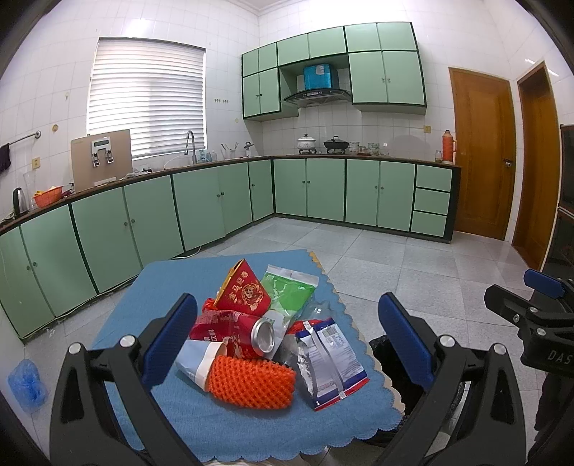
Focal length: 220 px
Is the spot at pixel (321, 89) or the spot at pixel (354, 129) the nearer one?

The spot at pixel (321, 89)

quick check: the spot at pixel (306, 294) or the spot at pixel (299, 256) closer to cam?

The spot at pixel (306, 294)

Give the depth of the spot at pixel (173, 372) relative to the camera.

About 26 cm

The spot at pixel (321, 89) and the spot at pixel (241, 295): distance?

About 237 cm

